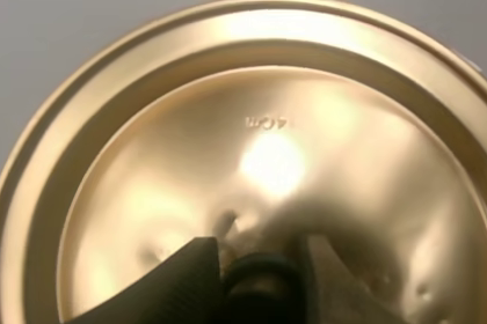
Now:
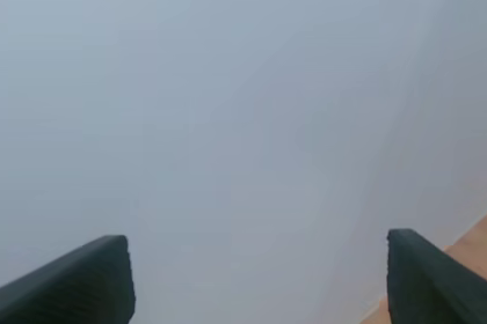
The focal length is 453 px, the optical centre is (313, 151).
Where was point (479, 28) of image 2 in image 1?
out of view
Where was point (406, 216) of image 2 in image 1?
hidden
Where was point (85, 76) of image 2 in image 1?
out of view
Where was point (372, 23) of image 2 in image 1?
out of view
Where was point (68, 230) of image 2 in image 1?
hidden
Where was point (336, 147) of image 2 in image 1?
hidden
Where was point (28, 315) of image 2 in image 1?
on the gripper
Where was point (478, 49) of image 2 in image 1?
out of view
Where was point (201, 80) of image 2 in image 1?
out of view
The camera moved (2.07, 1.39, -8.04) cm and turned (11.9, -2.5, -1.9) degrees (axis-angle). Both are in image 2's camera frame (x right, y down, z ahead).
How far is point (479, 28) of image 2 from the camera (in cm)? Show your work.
Match in image 1: out of view, so can't triangulate
Estimated depth ≈ 47.6 cm
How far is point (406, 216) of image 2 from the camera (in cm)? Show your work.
Match in image 1: hidden, so can't triangulate
Estimated depth ≈ 55.7 cm
